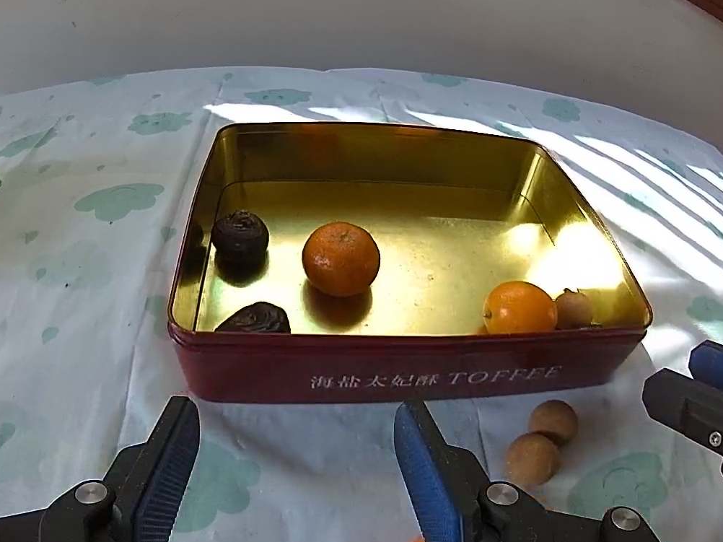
Working leftmost-first in the camera view, which should be grasped before the other, the small brown fruit at [572, 307] or the mandarin at [341, 260]?

the mandarin

Excluding the object nearer the right edge of the view, which one remains, the small brown fruit at [572, 307] or the mandarin at [341, 260]?

the mandarin

